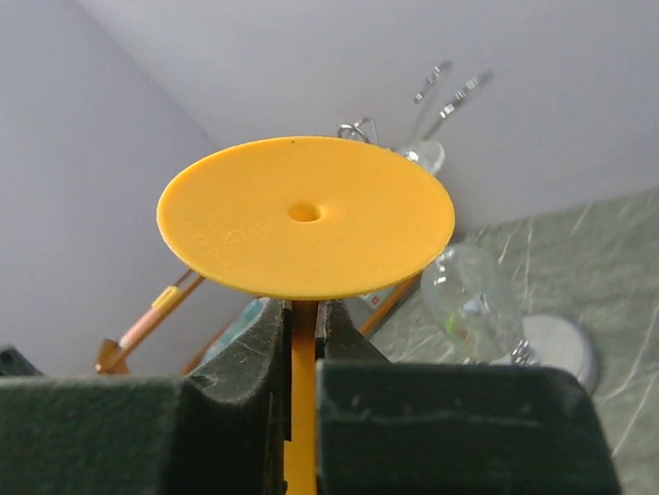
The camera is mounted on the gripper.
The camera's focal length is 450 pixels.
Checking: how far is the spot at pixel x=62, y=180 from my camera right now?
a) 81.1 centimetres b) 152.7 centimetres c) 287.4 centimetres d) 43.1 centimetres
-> a) 81.1 centimetres
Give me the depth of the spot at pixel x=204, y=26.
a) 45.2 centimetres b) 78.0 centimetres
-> b) 78.0 centimetres
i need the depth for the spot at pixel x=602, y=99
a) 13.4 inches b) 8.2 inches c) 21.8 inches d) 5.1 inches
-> c) 21.8 inches
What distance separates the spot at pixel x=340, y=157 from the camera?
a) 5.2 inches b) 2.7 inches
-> a) 5.2 inches
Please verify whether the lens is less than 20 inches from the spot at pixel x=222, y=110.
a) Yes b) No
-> b) No
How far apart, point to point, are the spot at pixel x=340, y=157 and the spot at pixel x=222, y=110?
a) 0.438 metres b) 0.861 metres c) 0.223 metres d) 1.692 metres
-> b) 0.861 metres
